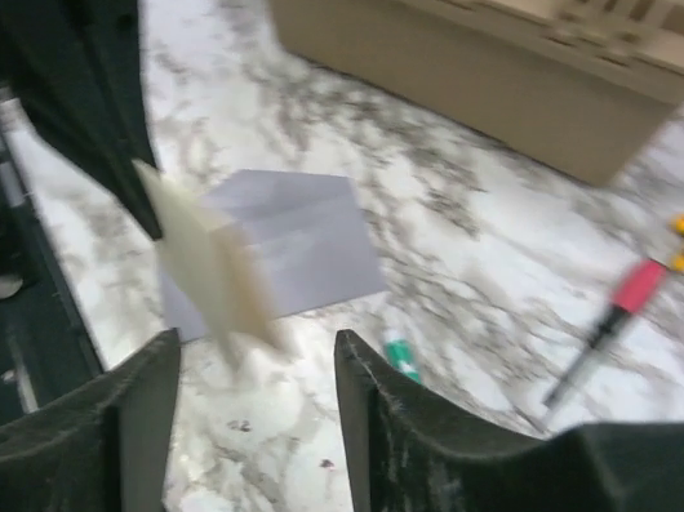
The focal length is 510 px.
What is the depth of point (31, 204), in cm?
59.1
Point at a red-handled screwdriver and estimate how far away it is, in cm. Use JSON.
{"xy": [642, 283], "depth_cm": 43.9}
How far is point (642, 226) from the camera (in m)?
0.48
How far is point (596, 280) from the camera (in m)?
0.46
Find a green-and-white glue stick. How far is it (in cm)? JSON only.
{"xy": [398, 351], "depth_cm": 44.5}
